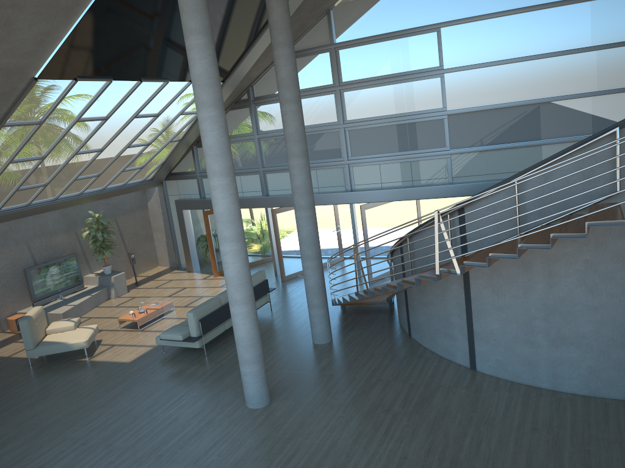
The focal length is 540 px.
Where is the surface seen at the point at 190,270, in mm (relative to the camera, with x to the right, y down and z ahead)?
(-3768, 1124, 16748)

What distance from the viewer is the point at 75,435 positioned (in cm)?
794

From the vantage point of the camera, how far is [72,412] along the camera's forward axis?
8.67 m

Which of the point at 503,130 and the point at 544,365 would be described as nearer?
the point at 544,365

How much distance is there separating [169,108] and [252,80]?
8.34ft

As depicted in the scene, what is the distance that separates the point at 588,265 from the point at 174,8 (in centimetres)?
728

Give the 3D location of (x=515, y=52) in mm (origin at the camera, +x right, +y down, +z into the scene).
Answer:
(4253, -3818, 11344)

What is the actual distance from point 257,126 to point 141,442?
8.90m

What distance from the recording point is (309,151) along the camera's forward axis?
13.7m

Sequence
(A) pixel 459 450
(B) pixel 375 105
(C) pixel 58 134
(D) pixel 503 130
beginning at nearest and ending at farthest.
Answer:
1. (A) pixel 459 450
2. (C) pixel 58 134
3. (D) pixel 503 130
4. (B) pixel 375 105

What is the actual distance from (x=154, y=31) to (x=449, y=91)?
6.37m

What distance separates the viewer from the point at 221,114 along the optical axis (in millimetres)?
7252

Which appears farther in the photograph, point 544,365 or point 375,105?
point 375,105

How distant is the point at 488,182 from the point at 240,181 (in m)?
6.69

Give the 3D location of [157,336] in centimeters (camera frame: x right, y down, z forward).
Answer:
(-332, 219, 1160)

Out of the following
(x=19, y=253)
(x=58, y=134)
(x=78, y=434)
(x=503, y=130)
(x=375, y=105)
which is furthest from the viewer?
(x=19, y=253)

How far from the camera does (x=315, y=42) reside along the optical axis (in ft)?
42.4

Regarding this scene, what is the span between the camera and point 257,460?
6.76m

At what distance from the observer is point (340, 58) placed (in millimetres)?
12733

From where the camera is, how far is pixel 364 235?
12963 millimetres

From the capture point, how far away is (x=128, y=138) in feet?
40.9

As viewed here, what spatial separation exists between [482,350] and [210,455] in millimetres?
4166

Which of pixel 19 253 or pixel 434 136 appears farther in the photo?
pixel 19 253
